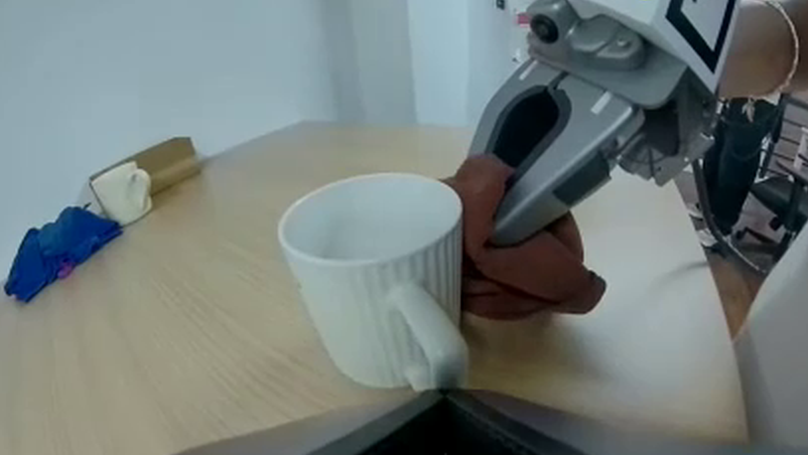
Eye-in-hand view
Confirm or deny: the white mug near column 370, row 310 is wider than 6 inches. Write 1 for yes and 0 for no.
0
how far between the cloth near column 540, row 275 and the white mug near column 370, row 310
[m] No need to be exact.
0.09 metres.
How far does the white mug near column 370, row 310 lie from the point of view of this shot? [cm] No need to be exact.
13 centimetres.
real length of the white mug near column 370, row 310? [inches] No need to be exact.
5 inches.
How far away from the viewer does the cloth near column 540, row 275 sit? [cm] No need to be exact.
15 centimetres.
